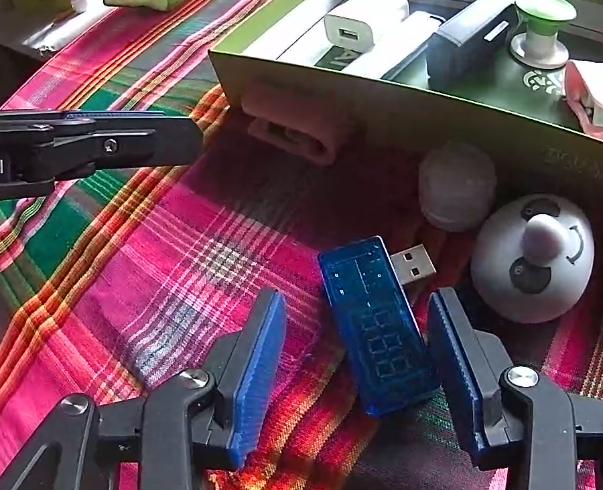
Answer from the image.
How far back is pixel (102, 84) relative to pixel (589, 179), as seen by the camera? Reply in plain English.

Roughly 151 millimeters farther from the camera.

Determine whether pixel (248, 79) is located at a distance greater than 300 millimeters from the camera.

Nope

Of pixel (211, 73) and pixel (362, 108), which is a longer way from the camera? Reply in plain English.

Pixel (211, 73) sits farther back.

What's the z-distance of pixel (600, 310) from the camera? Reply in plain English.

Close to 109 millimeters.

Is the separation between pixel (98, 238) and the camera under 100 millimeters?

Nope

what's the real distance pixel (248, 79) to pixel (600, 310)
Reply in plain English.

My estimate is 171 millimeters.

